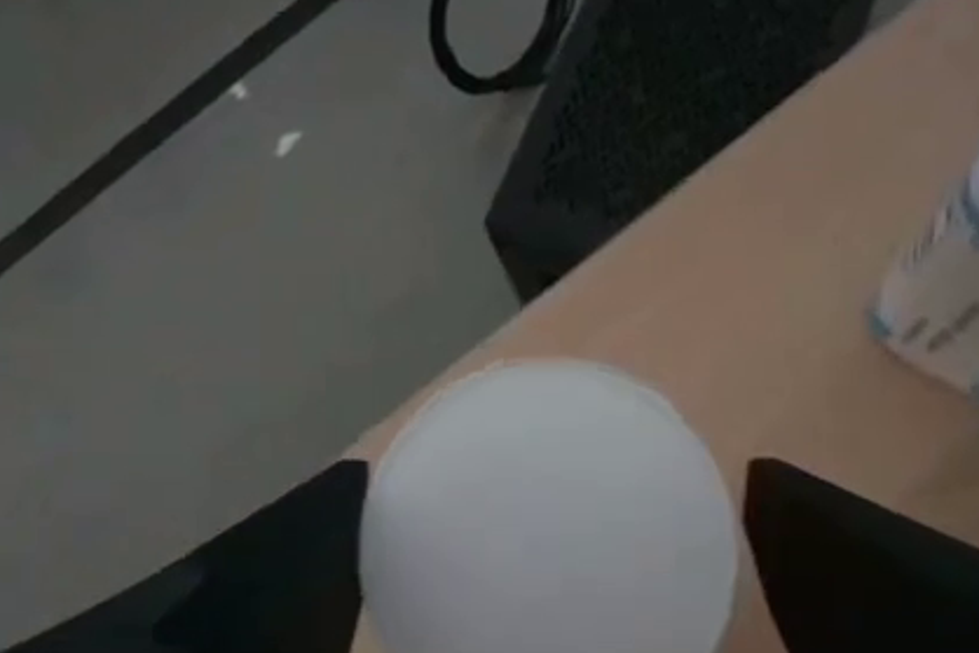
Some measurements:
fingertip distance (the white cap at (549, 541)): 2.5 centimetres
